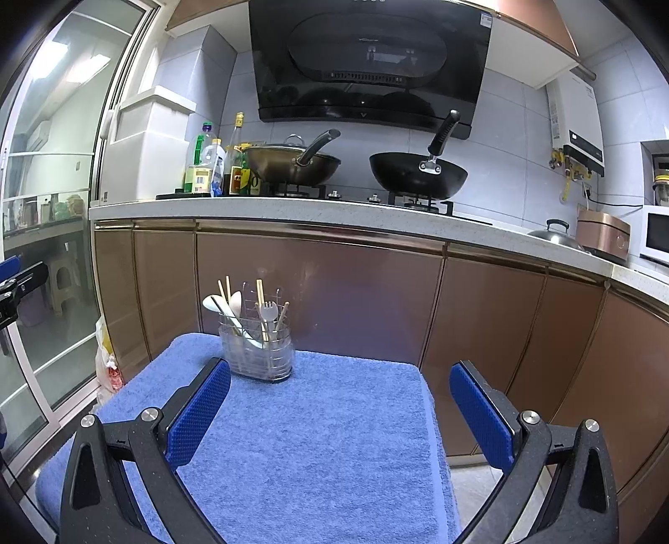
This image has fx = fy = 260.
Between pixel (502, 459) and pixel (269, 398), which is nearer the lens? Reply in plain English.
Weighing pixel (269, 398) against pixel (502, 459) for camera distance, the nearer is pixel (502, 459).
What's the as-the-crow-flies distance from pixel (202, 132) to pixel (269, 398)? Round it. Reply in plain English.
Between pixel (202, 132) and pixel (269, 398), the distance is 84 centimetres.
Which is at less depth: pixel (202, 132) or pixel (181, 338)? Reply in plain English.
Of the two, pixel (202, 132) and pixel (181, 338), the one nearest the camera is pixel (181, 338).
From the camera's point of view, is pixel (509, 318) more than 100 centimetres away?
no
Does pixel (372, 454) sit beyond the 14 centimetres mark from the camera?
yes
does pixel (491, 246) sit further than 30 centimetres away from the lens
yes
